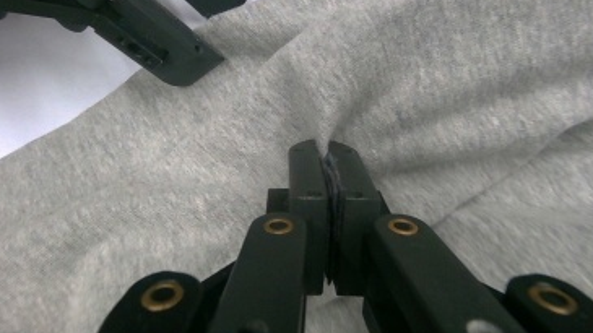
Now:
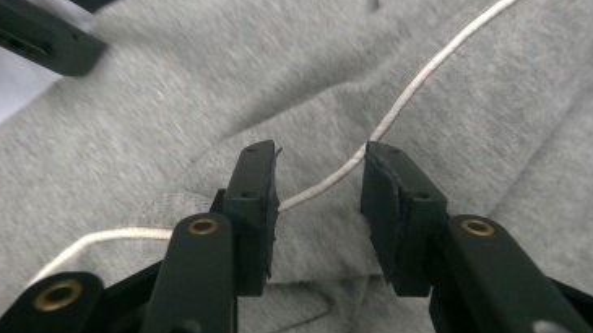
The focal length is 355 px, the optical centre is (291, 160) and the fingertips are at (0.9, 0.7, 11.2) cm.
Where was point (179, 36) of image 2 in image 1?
[295, 56]
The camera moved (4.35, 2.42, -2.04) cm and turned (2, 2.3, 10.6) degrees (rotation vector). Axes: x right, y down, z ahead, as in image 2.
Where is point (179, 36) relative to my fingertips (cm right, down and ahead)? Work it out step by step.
Same point in image 1: (295, 56)
Lens distortion: small
Corrected for the turn = (295, 56) rotated by (-2, -2.3, -10.6) degrees = (263, 71)
Shift in x = 263 - 179 = 84 px
Pixels from centre = 263 - 291 = -28 px
Depth = (focal length · move right - pixels from centre · move ahead) / shift = (355 · 4.35 - (-28) · (-2.04)) / 84 = (1544.25 - 57.12) / 84 = 1487.13 / 84 = 17.7 cm
Right of the camera = (x - centre x) · depth / focal length = (179 - 291) · 17.7 / 355 = -5.6 cm
Down from the camera = (y - centre y) · depth / focal length = (36 - 160) · 17.7 / 355 = -6.2 cm
From the fingertips = (right, down, depth) - fingertips = (-5.6, -6.2, 17.7) - (0.9, 0.7, 11.2) = (-6.5, -6.9, 6.5) cm
Between the fingers? no
